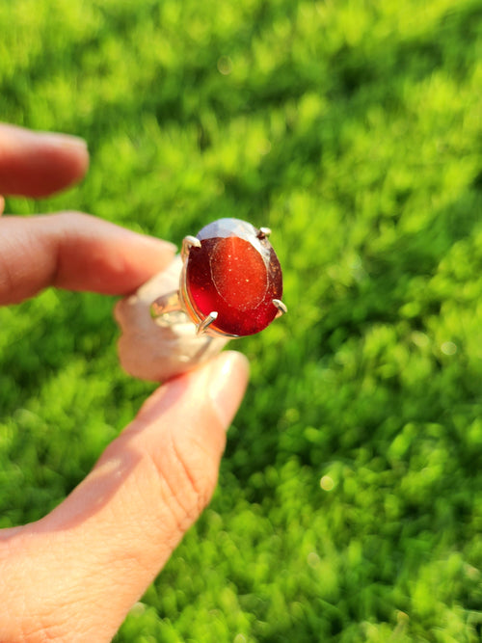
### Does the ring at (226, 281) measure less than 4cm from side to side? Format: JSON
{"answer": true}

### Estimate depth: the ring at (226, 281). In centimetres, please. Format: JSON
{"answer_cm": 16.9}

